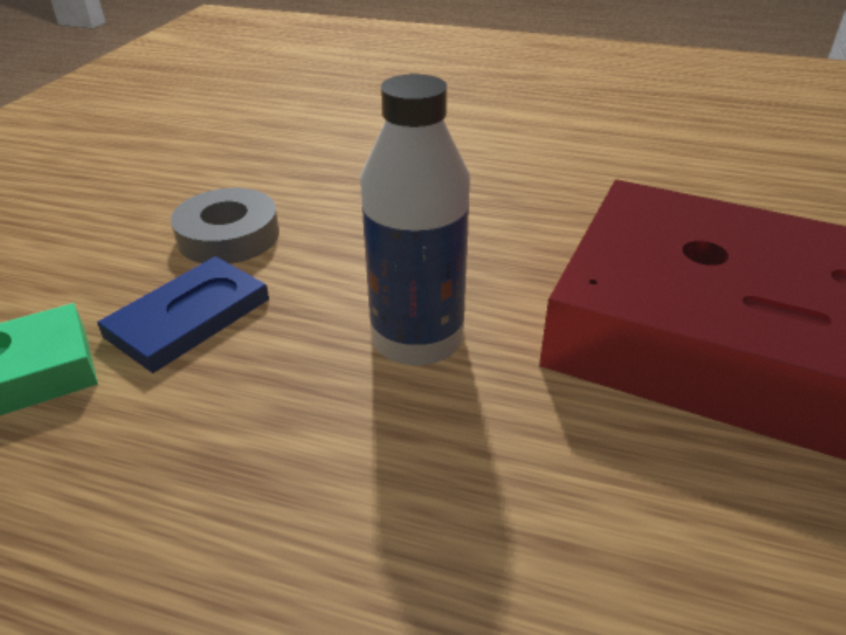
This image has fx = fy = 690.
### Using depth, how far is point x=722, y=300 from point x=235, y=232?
0.299 m

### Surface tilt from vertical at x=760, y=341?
90 degrees

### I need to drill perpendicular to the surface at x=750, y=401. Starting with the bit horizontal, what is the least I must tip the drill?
0 degrees

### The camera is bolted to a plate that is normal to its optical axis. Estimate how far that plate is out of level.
51 degrees

